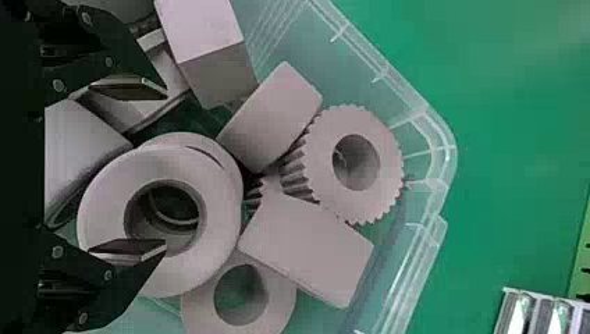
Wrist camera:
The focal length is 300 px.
Find the depth of the spot at pixel (220, 86). I need it in cm. Round it. Just the number.
24
Does the spot at pixel (260, 52) appear closer to the camera than the spot at pixel (529, 205) in this picture? Reply YES or NO.
YES
How far is the spot at pixel (462, 302) from me, looking through this camera in cm? Round it. Just the number.
43
Tell me how far into the scene the spot at pixel (575, 123) sits, measured from the camera. I need it in cm. Round it. Just the number.
62
Distance from camera: which is greater, the spot at pixel (92, 196) or the spot at pixel (240, 121)?
spot at pixel (240, 121)
What is the distance between the spot at pixel (92, 196) and the spot at pixel (220, 86), measured point to point in cm? Round it. Just the number.
12
How far are the spot at pixel (260, 52) and the spot at pixel (240, 121) from each other in cm? Round it. Just the number.
9
